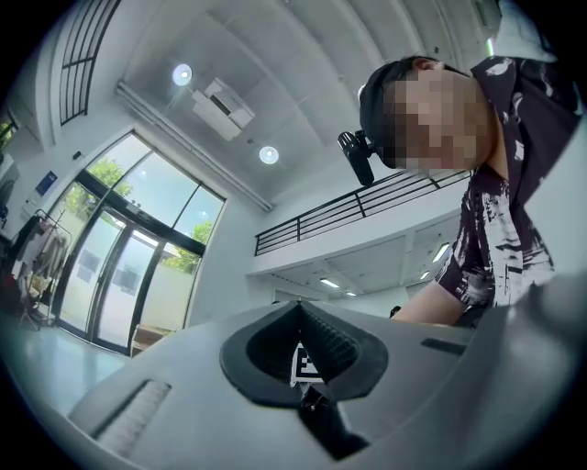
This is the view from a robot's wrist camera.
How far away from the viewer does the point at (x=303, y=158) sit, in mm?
about 4363 millimeters
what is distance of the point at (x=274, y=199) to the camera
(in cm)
about 463.3 centimeters
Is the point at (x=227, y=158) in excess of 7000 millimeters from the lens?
no
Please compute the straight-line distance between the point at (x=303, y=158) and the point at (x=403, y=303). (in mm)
about 7030 millimeters
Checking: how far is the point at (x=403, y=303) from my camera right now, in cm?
about 464.6 centimeters
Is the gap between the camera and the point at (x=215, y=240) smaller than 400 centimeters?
yes
